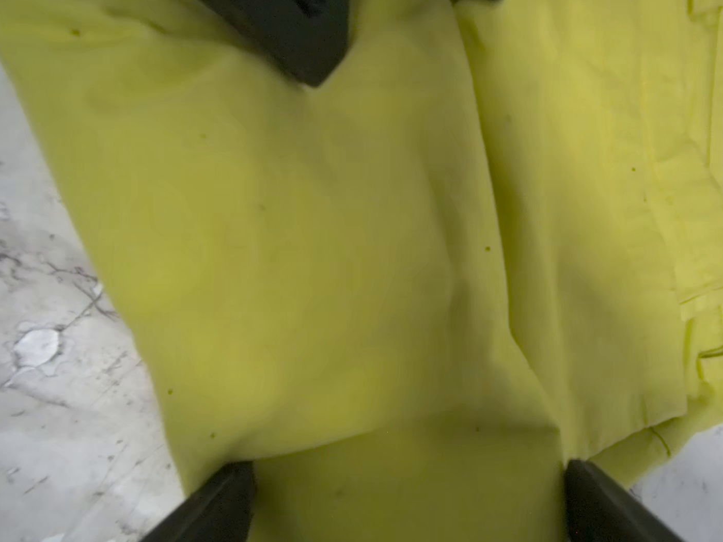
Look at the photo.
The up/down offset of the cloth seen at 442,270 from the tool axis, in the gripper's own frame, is 2 inches up.
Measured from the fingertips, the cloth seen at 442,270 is 2 inches away.
